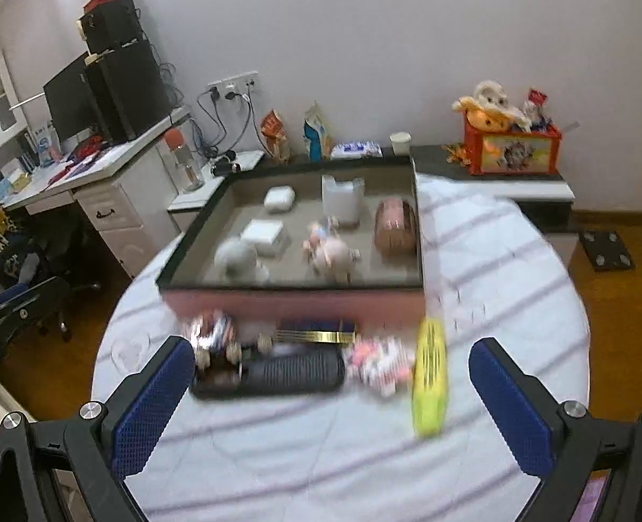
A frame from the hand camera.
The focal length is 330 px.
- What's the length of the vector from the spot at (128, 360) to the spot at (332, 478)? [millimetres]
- 267mm
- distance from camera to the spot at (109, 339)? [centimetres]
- 35.9cm
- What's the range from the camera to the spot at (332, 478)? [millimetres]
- 210mm
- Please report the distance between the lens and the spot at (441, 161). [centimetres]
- 109.7cm
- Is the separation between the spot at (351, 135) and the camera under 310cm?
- yes
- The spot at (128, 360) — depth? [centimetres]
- 33.0cm
